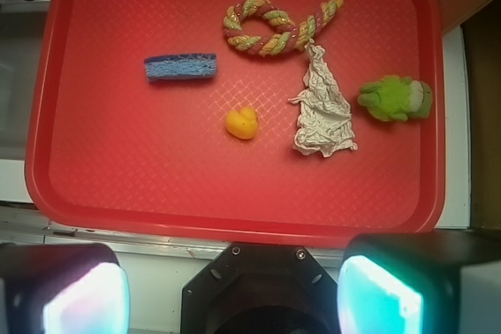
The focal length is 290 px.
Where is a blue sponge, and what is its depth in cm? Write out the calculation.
Location: (180, 67)
Edges: (145, 68), (217, 65)
Size in pixels = √((217 − 145)² + (68 − 65)²) = 72 px
Real size ≈ 7.0 cm
Distance from the camera = focal length × real size / size in pixels = 290 × 7.0 / 72 = 28.2 cm
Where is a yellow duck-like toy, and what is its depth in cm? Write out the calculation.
Location: (242, 124)
Edges: (224, 123), (258, 123)
Size in pixels = 258 − 224 = 34 px
Real size ≈ 3.2 cm
Distance from the camera = focal length × real size / size in pixels = 290 × 3.2 / 34 = 27.3 cm
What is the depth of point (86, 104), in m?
0.302
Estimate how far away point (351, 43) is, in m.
0.303
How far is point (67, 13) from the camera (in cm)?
30.9
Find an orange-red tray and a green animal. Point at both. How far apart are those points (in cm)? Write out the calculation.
Orange-red tray: pixel (132, 185), depth ≈ 29.4 cm
Green animal: pixel (395, 98), depth ≈ 26.6 cm
Difference across the image ≈ 26.6 cm
Depth difference = 29.4 − 26.6 = 2.8 cm
Total distance = √(difference across the image² + depth difference²) = √(26.6² + 2.8²) = 26.7 cm
